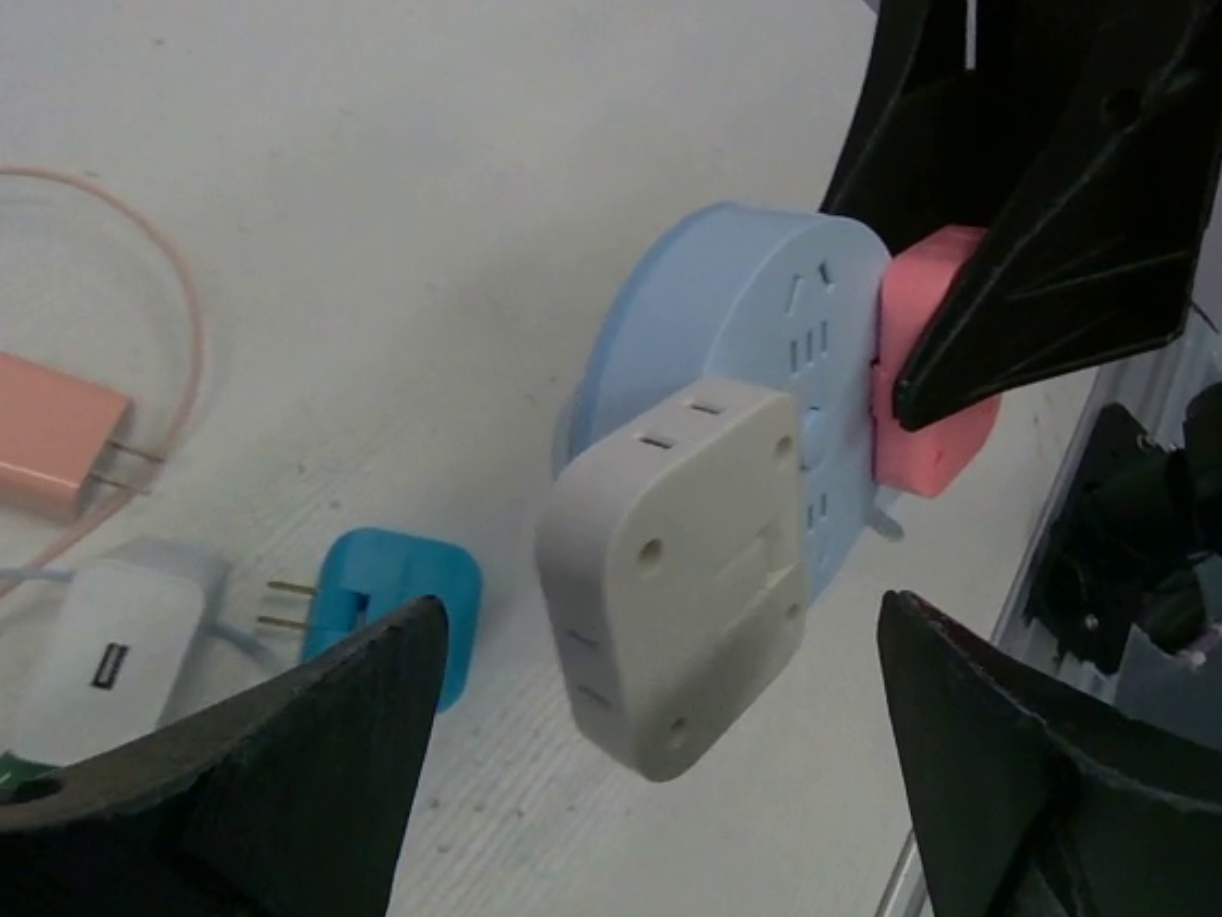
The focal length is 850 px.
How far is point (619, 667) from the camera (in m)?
0.132
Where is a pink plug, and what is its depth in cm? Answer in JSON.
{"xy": [922, 465], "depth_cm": 21.7}
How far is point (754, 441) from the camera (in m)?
0.145
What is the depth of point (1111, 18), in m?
0.179
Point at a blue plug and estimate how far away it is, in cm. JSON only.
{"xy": [375, 569], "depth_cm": 30.5}
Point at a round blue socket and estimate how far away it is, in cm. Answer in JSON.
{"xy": [756, 297], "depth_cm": 16.3}
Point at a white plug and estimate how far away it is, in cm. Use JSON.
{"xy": [669, 541], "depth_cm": 13.3}
